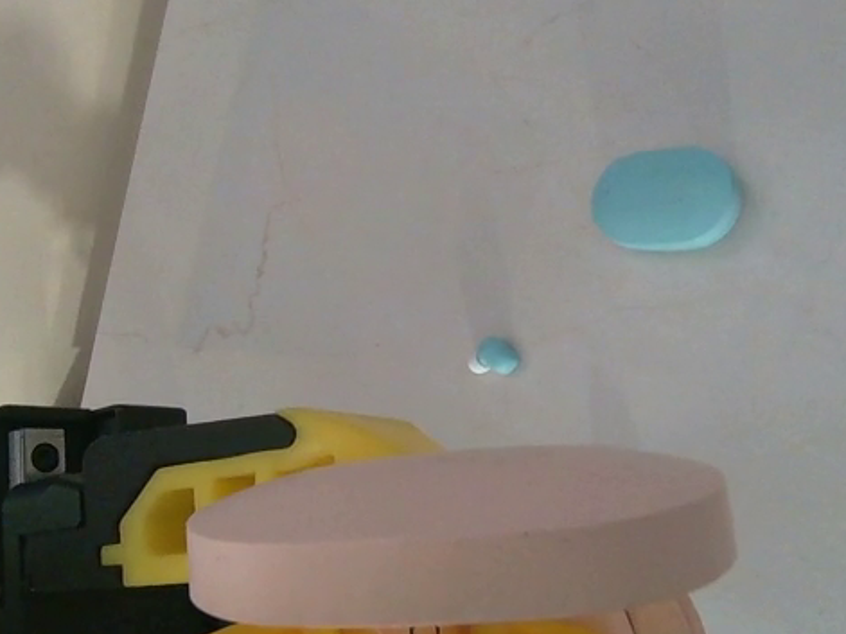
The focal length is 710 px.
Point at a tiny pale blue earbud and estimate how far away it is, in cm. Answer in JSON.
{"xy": [496, 356], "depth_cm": 35.6}
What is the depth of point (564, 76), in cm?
34.6
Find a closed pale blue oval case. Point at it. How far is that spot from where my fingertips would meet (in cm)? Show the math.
Where the fingertips would meet: pixel (410, 633), depth ≈ 9.4 cm
Closed pale blue oval case: pixel (667, 198), depth ≈ 28.8 cm
Forward = object depth - fingertip depth = 28.8 - 9.4 = 19.4 cm
Right of the fingertips ≈ 10.9 cm
Down from the fingertips ≈ -10.8 cm
Straight-line distance = √(forward² + right² + down²) = √(19.4² + 10.9² + (-10.8)²) = 24.7 cm
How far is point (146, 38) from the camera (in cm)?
62.1
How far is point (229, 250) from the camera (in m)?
0.512
